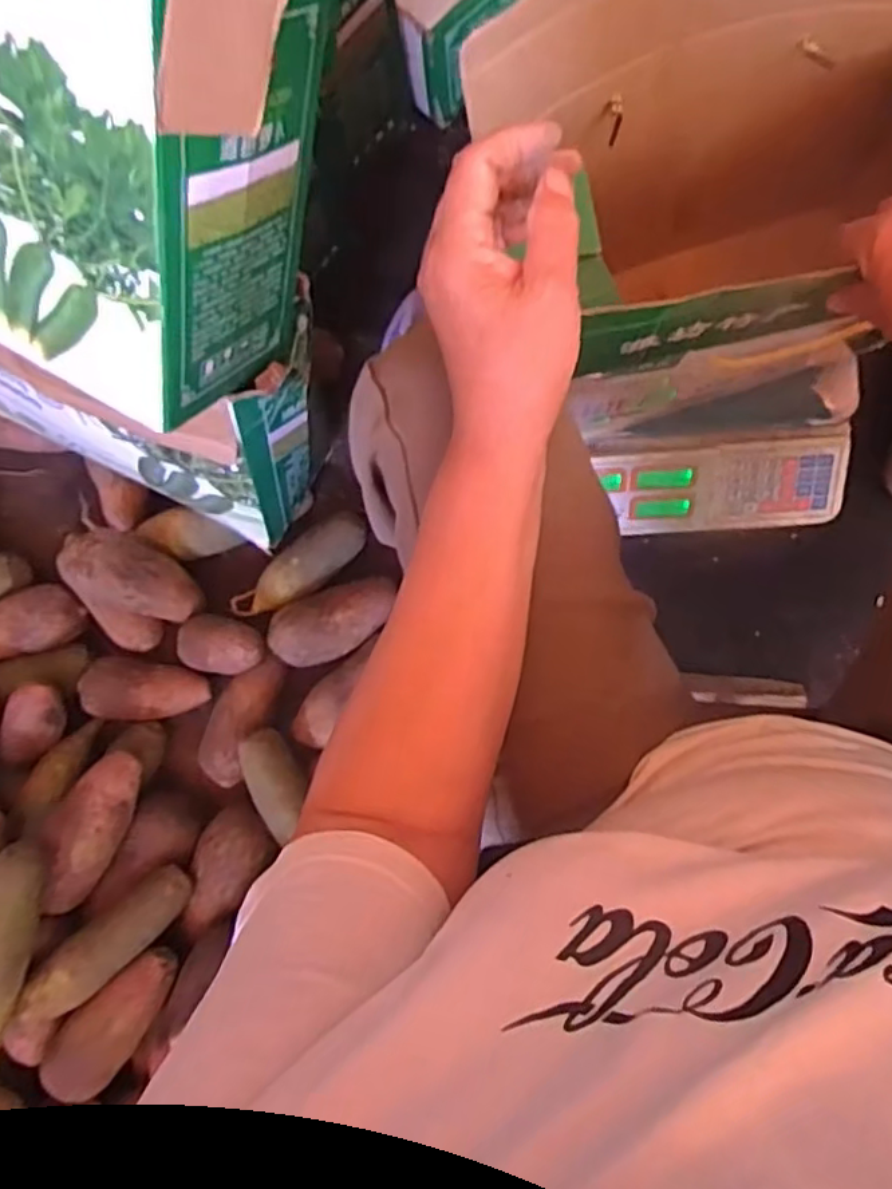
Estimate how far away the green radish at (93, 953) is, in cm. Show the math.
Opposite edges: (21, 1019), (186, 874)
Physical span ≈ 20.9 cm
Span in the image = √((186 − 21)² + (1019 − 874)²) = 220 px
Focal length ≈ 760 px
Depth = focal length × physical span ÷ span in the image = 760 × 20.9 ÷ 220 = 72.2 cm
